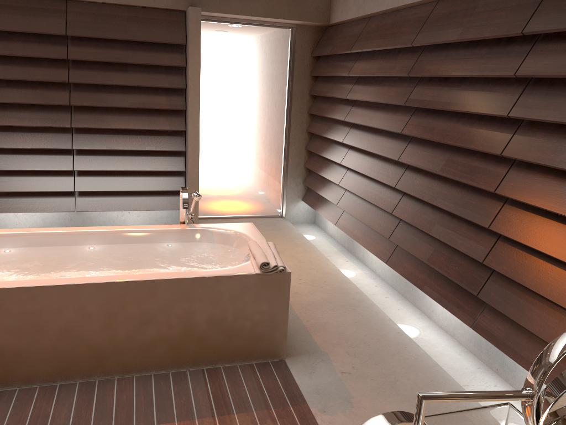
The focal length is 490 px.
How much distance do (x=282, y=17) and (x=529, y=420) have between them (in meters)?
4.53

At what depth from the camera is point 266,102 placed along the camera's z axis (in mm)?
5031

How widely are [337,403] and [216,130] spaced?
3.31m

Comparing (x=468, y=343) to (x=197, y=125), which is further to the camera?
(x=197, y=125)

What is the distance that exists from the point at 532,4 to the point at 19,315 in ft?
9.05

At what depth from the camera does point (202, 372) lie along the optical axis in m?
2.46

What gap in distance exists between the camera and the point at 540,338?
7.56 feet

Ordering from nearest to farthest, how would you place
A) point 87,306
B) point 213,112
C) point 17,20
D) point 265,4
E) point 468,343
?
point 87,306 < point 468,343 < point 17,20 < point 265,4 < point 213,112

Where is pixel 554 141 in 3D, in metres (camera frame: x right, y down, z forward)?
(1.20, -0.31, 2.18)

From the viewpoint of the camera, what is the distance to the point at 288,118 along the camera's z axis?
201 inches

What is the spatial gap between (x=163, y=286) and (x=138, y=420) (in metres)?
0.59

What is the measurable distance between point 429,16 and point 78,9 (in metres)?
2.88

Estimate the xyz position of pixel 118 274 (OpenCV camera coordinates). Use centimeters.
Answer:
(-86, 32, 255)

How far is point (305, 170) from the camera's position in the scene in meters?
5.32

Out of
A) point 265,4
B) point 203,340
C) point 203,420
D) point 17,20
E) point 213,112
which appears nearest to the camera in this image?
point 203,420

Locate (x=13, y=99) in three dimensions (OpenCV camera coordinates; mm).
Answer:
(-2243, -941, 4080)

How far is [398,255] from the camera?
3.49m

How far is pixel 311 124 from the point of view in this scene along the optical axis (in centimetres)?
513

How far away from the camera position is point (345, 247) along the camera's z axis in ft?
15.4

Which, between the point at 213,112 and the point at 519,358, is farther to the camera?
the point at 213,112

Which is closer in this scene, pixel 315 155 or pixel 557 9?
pixel 557 9

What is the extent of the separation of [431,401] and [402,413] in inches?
8.7

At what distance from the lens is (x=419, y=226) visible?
315 cm
